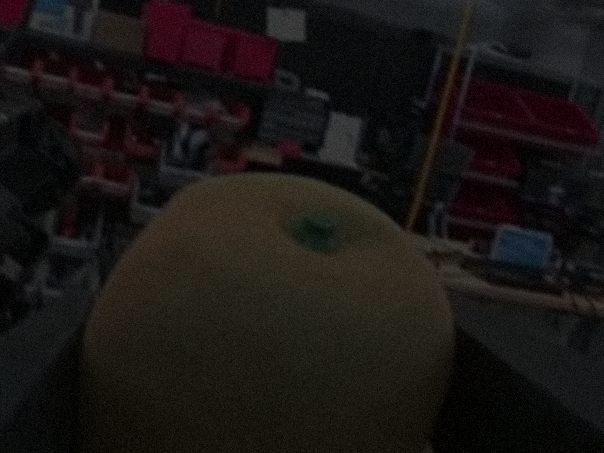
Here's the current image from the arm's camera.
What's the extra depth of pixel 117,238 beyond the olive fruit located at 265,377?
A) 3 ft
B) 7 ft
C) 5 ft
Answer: B) 7 ft
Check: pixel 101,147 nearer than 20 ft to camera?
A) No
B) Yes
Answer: B) Yes
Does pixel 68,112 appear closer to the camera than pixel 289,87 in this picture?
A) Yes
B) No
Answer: A) Yes
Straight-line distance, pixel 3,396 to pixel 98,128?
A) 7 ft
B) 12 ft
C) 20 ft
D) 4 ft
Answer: A) 7 ft
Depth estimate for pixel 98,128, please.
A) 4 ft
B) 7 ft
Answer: B) 7 ft
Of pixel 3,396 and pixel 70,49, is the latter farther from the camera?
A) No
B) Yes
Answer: B) Yes
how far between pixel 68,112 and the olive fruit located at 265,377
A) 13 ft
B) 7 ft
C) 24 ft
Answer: B) 7 ft
